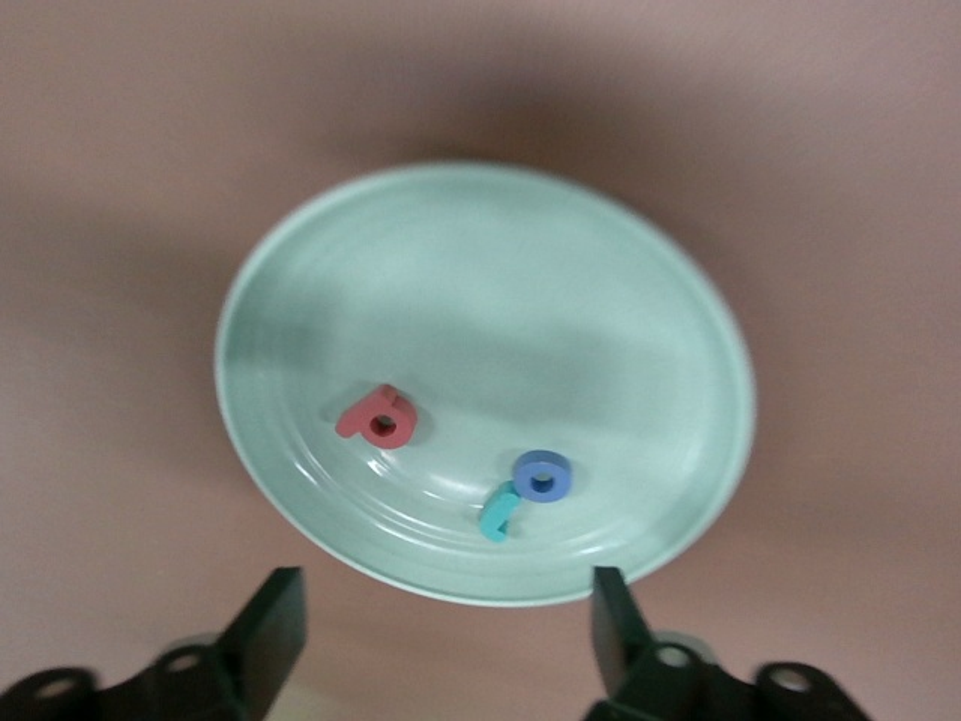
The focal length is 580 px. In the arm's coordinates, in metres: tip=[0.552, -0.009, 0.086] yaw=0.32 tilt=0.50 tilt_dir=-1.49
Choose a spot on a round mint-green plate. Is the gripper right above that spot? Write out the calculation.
Round mint-green plate: at (532, 314)
Where the gripper would land: (486, 400)
Offset right in the image: about 0.017 m
Offset up in the image: about 0.040 m
Image right, in the arm's axes = (cos(yaw), sin(yaw)) = (cos(0.32), sin(0.32)) = (0.949, 0.315)
Image up, in the arm's axes = (-sin(yaw), cos(yaw)) = (-0.315, 0.949)
Move = offset right * image right + offset up * image up = 0.017 * (0.949, 0.315) + 0.040 * (-0.315, 0.949) = (0.004, 0.043) m
New position = tip + move = (0.552, -0.009) + (0.004, 0.043) = (0.556, 0.034) m
Distance to move = sqrt(0.004^2 + 0.043^2) = 0.043 m
Lined up (within 0.02 m)? 0.043 >= 0.02, so no
